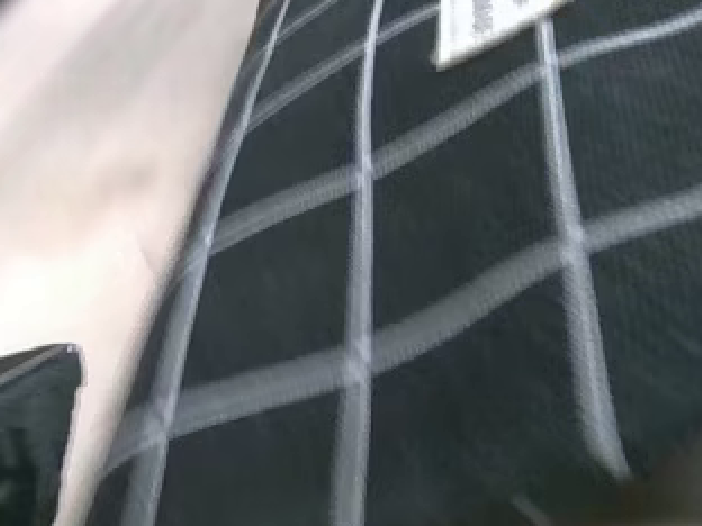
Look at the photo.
| 3D distance between the spot at column 316, row 396 and the spot at column 208, row 369 | 22mm |
| depth order the spot at column 316, row 396 vs the spot at column 331, row 21 - farther | the spot at column 331, row 21 |
| the spot at column 302, row 207 or the spot at column 246, row 59 in front | the spot at column 302, row 207 |
| depth at the spot at column 401, row 288 | 108mm |
| camera depth of the spot at column 579, row 127 | 110mm |
